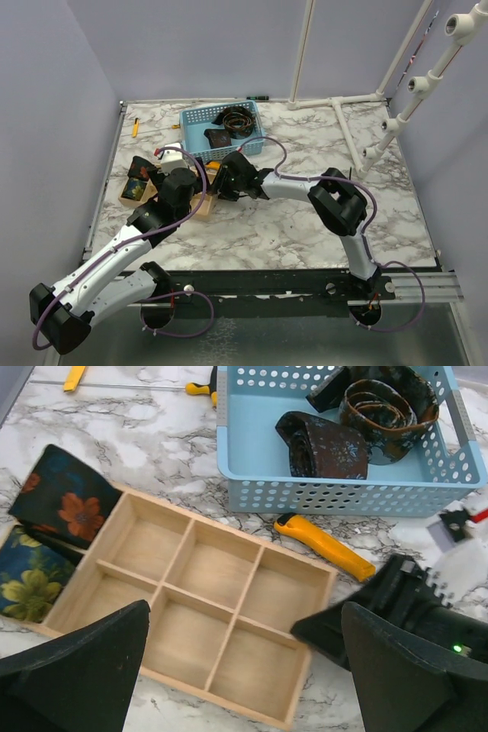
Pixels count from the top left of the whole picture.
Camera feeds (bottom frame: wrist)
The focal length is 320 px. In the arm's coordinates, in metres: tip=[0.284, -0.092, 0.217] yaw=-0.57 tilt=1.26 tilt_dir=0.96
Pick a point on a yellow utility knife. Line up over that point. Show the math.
Yellow utility knife: pixel (323, 544)
Going straight down, the gripper lands at: (227, 659)
Gap right in the image ~ 0.103 m
Gap up in the image ~ 0.127 m
Image right, in the arm's axes = (cos(yaw), sin(yaw)) = (cos(-0.57), sin(-0.57)) = (0.842, -0.540)
Image up, in the arm's axes = (-sin(yaw), cos(yaw)) = (0.540, 0.842)
Move = gap right * image right + gap up * image up = 0.103 * (0.842, -0.540) + 0.127 * (0.540, 0.842) = (0.155, 0.051) m
Target = tip + move = (0.284, -0.092) + (0.155, 0.051) = (0.439, -0.041) m
Distance to move = sqrt(0.155**2 + 0.051**2) = 0.163 m
Lined up before the move (within 0.02 m)? 0.163 >= 0.02, so no
